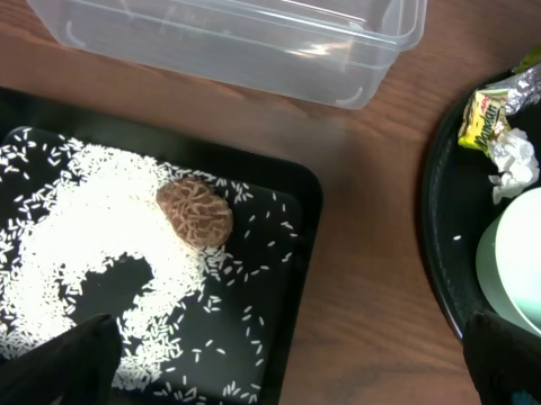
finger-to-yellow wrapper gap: 300mm.
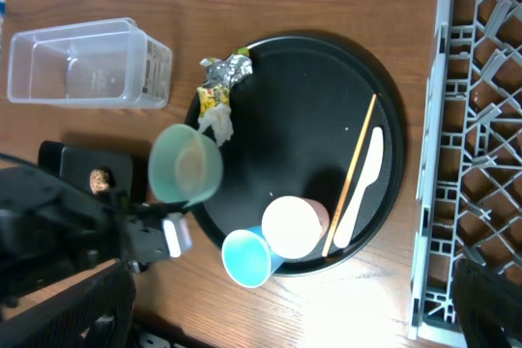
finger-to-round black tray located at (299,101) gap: 408mm.
